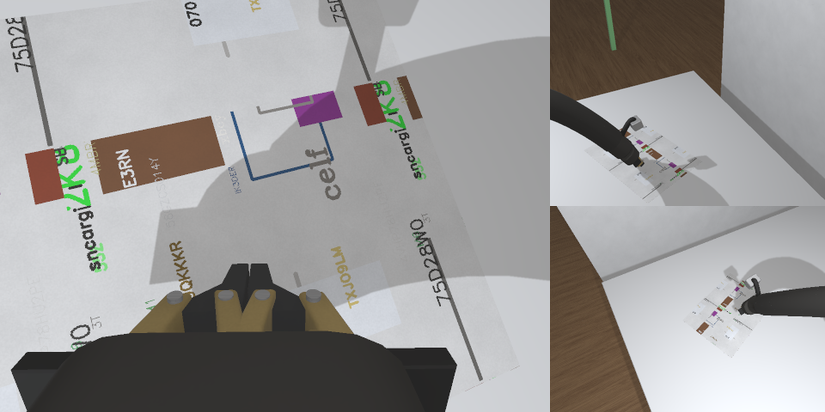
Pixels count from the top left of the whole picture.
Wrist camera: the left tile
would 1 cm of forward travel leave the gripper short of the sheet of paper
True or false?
true
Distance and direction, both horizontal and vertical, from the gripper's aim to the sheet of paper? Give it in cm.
1 cm to the left, then 3 cm up
